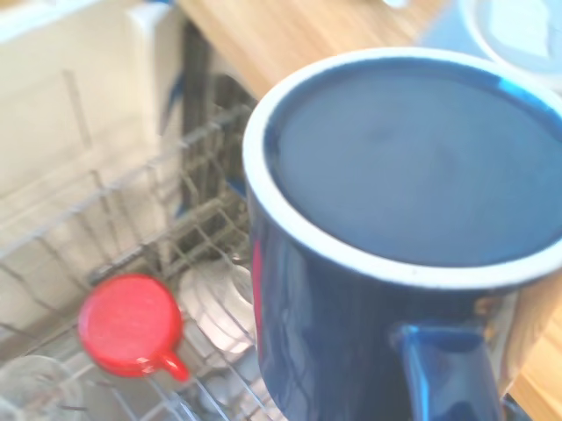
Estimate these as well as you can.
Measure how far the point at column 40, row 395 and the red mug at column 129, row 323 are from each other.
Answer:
Around 9.2 cm.
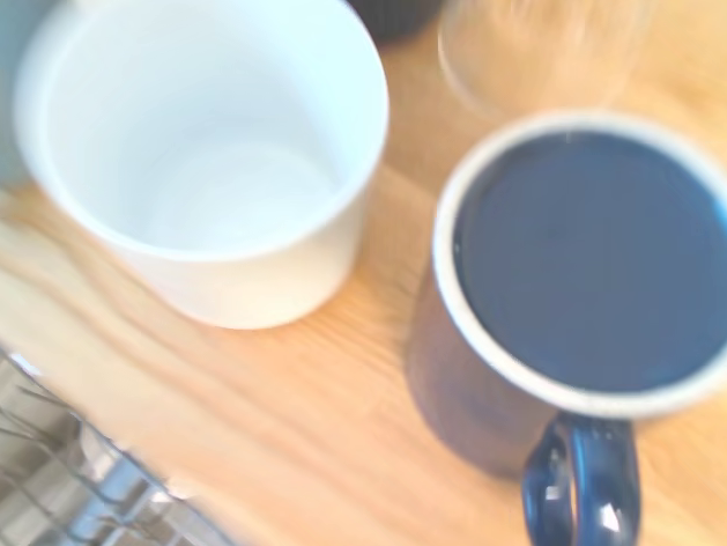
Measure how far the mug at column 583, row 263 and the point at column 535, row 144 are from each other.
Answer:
Around 3.8 cm.
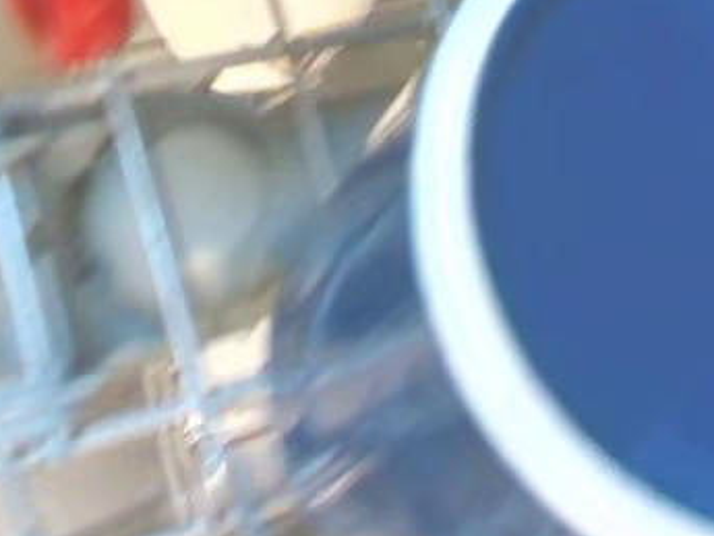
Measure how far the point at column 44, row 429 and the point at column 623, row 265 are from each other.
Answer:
Around 10.6 cm.
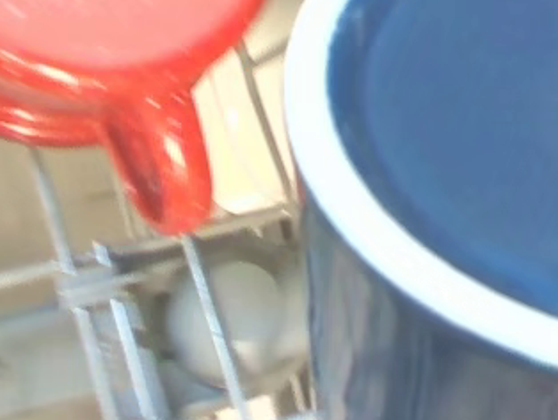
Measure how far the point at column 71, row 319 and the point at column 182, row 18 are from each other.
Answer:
Around 13.3 cm.
